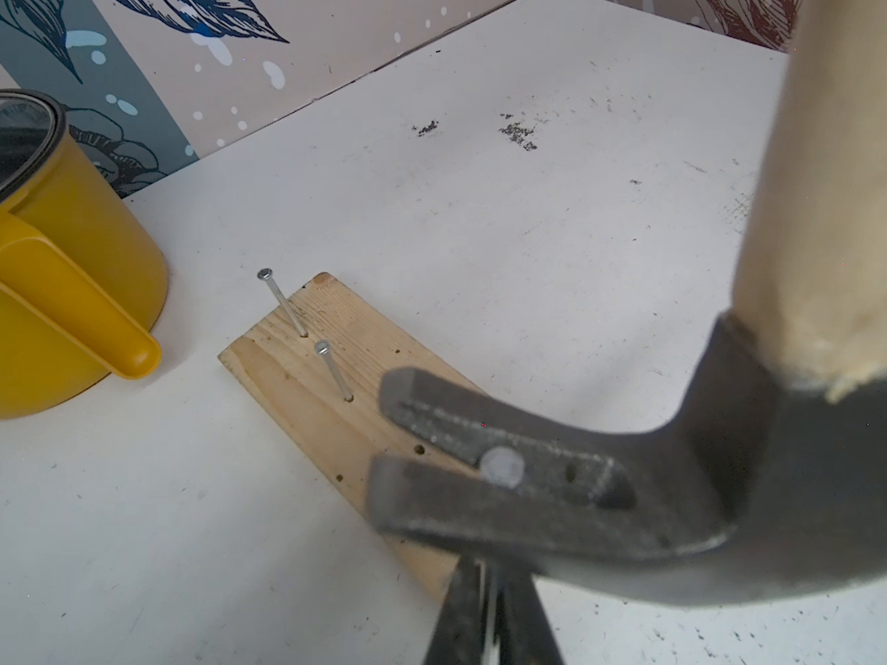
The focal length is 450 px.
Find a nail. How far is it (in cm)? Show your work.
Position in the image: (323, 345)
Edges: (319, 340), (347, 401)
Size in the image = sqrt((347 - 319)^2 + (401 - 340)^2) = 67 px
True size ≈ 3.4 cm
Distance = focal length * true size / size in the image = 450 * 3.4 / 67 = 22.8 cm
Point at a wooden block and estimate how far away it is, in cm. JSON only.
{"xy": [340, 432], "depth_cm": 22.5}
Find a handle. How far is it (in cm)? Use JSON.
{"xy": [1, 247], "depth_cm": 21.0}
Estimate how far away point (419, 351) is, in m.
0.249
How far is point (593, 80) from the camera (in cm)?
48.4
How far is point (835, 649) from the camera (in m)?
0.192
